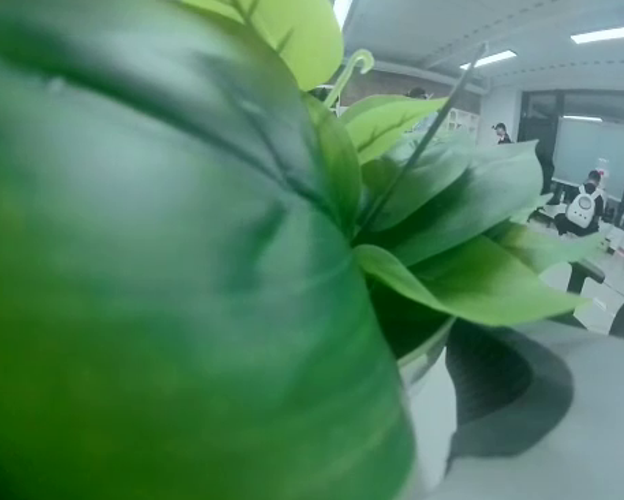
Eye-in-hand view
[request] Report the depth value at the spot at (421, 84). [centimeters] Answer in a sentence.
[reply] Measured from the camera, the spot at (421, 84) is 309.0 centimeters away.
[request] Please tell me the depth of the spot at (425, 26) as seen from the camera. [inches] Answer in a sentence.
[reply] From where the picture was taken, the spot at (425, 26) is about 66.1 inches away.
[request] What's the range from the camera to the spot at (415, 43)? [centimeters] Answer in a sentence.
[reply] The z-distance from the camera to the spot at (415, 43) is 219.9 centimeters.
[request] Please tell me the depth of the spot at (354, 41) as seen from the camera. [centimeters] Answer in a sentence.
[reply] The spot at (354, 41) sits 246.4 centimeters from the camera.
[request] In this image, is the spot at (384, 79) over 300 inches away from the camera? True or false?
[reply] False
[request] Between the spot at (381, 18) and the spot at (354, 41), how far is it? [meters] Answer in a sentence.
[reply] The vector from the spot at (354, 41) to the spot at (381, 18) has a length of 0.892 meters.
